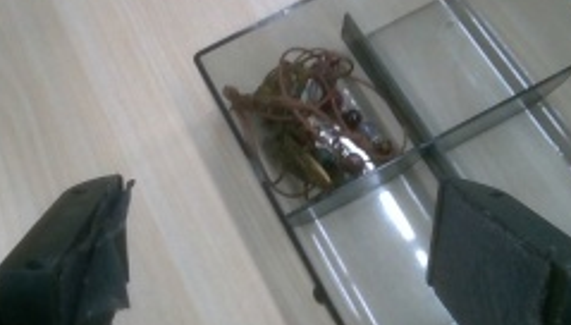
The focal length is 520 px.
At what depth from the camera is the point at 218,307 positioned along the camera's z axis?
0.643ft

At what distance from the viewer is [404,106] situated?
20.9cm

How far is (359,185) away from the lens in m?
0.19

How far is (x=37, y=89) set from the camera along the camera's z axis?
0.23 metres

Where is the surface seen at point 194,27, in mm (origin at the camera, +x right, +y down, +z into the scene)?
(-41, -61, 232)

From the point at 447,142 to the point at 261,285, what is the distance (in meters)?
0.09

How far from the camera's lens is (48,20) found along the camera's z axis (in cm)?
23.7

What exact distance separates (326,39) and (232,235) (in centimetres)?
8.6

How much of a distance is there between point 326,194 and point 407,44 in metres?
0.08

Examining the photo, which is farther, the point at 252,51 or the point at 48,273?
the point at 252,51

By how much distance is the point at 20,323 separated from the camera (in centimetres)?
6.5

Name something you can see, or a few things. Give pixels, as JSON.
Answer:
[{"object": "clear smoky-plastic compartment box", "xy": [490, 103]}]

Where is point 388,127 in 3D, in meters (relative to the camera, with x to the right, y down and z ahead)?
(0.040, -0.014, 0.210)

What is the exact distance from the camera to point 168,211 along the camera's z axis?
0.21 m

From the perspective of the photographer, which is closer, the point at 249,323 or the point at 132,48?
the point at 249,323

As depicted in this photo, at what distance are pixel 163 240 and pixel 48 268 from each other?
0.14 metres

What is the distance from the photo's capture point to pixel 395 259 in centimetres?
19.9

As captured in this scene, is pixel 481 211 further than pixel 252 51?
No
